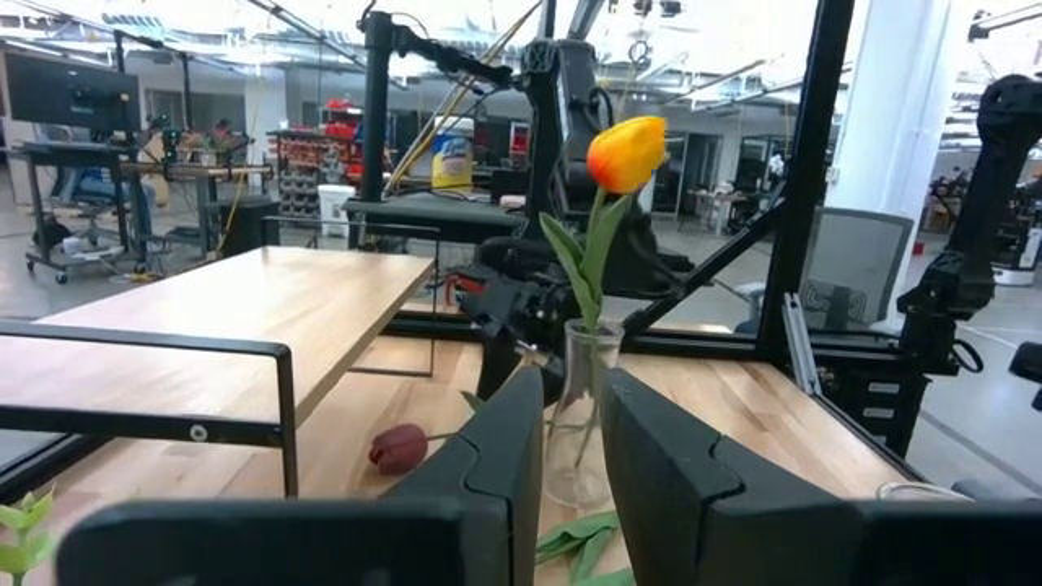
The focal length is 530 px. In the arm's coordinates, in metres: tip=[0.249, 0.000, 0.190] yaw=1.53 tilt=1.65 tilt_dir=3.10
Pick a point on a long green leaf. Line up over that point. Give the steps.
Long green leaf: at (595, 274)
Going straight down, the gripper lands: below the image
Offset right in the image ≈ 0.043 m
Offset up in the image ≈ 0.273 m
Image right, in the arm's axes = (cos(yaw), sin(yaw)) = (cos(1.53), sin(1.53)) = (0.041, 0.999)
Image up, in the arm's axes = (-sin(yaw), cos(yaw)) = (-0.999, 0.041)
Move = offset right × image right + offset up × image up = 0.043 × (0.041, 0.999) + 0.273 × (-0.999, 0.041) = (-0.271, 0.054) m
Target = tip + move = (0.249, 0.000) + (-0.271, 0.054) = (-0.022, 0.054) m
Length of the move = √((-0.271)² + 0.054²) = 0.276 m
Lined up to begin with (within 0.02 m)? 0.276 ≥ 0.02, so no
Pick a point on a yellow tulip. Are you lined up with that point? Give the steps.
Yellow tulip: at (635, 157)
Going straight down, the gripper lands: below the image
Offset right in the image ≈ 0.060 m
Offset up in the image ≈ 0.267 m
Image right, in the arm's axes = (cos(yaw), sin(yaw)) = (cos(1.53), sin(1.53)) = (0.041, 0.999)
Image up, in the arm's axes = (-sin(yaw), cos(yaw)) = (-0.999, 0.041)
Move = offset right × image right + offset up × image up = 0.060 × (0.041, 0.999) + 0.267 × (-0.999, 0.041) = (-0.264, 0.071) m
Target = tip + move = (0.249, 0.000) + (-0.264, 0.071) = (-0.015, 0.071) m
Length of the move = √((-0.264)² + 0.071²) = 0.273 m
Lined up (within 0.02 m)? 0.273 ≥ 0.02, so no
